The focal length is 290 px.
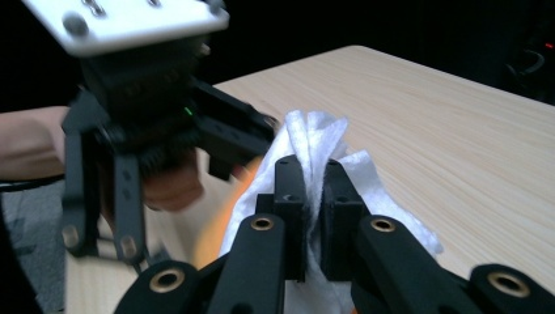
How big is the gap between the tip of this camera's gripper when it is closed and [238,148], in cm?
5.4

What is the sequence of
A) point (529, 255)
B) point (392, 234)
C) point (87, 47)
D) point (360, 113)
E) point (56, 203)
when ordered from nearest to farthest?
1. point (392, 234)
2. point (87, 47)
3. point (529, 255)
4. point (360, 113)
5. point (56, 203)

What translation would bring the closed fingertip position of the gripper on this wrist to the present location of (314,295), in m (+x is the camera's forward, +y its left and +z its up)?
(-0.033, -0.002, -0.032)

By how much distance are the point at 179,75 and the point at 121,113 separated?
0.034 meters

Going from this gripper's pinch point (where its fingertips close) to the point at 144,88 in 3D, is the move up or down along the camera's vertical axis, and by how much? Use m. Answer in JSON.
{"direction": "up", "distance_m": 0.038}

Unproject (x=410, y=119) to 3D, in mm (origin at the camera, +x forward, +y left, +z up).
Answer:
(391, -183, 51)

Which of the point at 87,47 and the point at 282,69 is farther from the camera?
the point at 282,69

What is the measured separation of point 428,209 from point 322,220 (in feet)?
0.742

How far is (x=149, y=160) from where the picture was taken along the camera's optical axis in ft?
0.476

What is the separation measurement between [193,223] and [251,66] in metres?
0.575

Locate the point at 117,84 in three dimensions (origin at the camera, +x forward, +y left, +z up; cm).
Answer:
(12.1, 6.9, 3.1)

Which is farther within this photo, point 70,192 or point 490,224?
point 490,224

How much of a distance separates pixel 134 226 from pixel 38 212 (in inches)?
60.06

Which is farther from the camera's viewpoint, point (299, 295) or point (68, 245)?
point (68, 245)

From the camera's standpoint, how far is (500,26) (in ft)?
4.184

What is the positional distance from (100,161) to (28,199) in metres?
1.602

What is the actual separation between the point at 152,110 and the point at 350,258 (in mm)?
122

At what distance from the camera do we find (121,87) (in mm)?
123

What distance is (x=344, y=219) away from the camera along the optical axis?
2.88 inches

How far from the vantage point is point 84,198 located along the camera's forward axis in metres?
0.121

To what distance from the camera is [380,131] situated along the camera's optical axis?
373 mm

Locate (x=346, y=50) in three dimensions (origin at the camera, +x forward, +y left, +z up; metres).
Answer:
(0.637, -0.155, 0.239)

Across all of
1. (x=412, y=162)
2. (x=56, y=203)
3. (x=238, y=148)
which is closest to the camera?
(x=238, y=148)

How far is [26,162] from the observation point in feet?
0.722

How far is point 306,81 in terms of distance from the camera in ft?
1.692

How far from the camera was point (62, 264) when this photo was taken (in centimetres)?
103.4

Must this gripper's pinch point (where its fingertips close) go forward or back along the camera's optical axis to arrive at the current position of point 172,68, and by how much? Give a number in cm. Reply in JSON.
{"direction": "forward", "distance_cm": 2.0}
